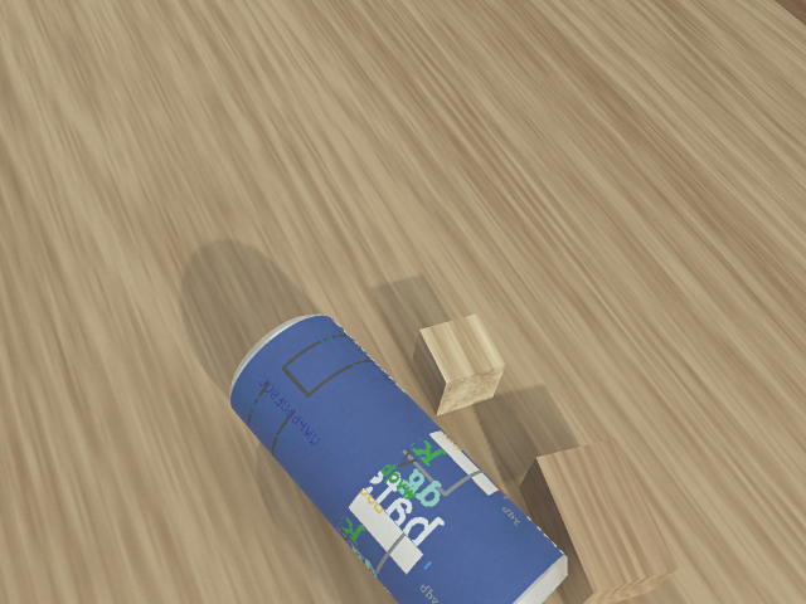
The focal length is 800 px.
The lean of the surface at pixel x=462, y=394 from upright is 0 degrees.
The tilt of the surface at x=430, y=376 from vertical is 0 degrees.
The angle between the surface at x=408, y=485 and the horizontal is 14 degrees.
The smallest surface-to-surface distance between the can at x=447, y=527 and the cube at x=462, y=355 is 2 centimeters.
